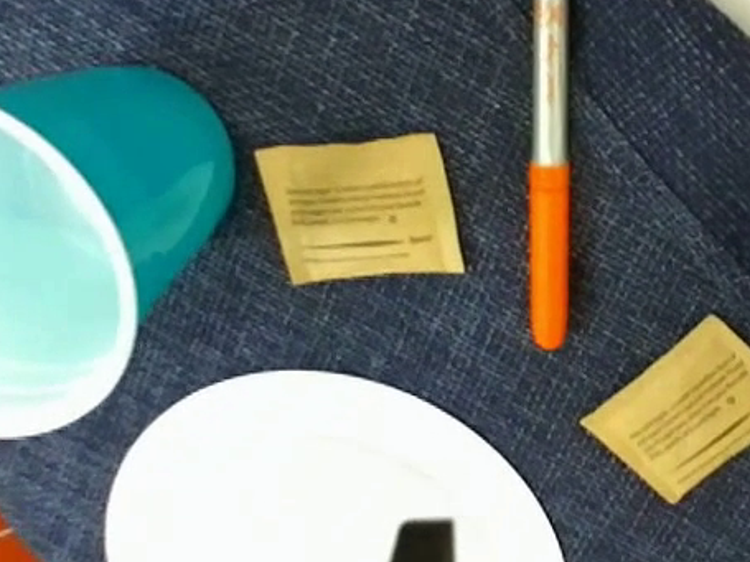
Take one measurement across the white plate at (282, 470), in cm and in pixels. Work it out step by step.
Actual size ≈ 18.5 cm
Opposite edges: (106, 534), (562, 561)
Apparent size = √((562 − 106)² + (561 − 534)²) = 457 px
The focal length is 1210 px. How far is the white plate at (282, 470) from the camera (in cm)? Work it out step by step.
Distance from the camera = focal length × actual size / apparent size = 1210 × 18.5 / 457 = 49.0 cm
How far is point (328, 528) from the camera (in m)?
0.482
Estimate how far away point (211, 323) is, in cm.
44.7
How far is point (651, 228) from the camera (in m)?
0.404
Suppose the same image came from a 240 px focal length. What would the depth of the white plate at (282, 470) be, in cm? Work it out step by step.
Distance from the camera = focal length × actual size / apparent size = 240 × 18.5 / 457 = 9.7 cm
